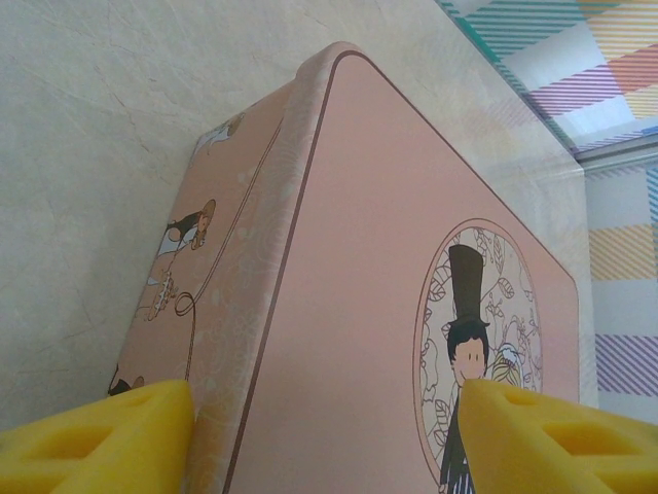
Out of the point at (65, 368) and the point at (388, 40), which is closer in? Answer: The point at (65, 368).
Estimate how far the point at (148, 395) lies from the point at (252, 388) in the physical scene. Answer: Approximately 21 mm.
depth of the point at (476, 456) Answer: Approximately 85 mm.
How far back is the point at (543, 31) relative to the point at (252, 388), as seen by the camera? Answer: Approximately 339 mm.
Camera-to-point at (148, 395) range? Answer: Approximately 81 mm.
Quick one: depth of the point at (152, 350)? Answer: Approximately 127 mm.
What's the as-the-crow-flies distance from the point at (65, 368) to the point at (152, 350)? Answer: Approximately 35 mm.
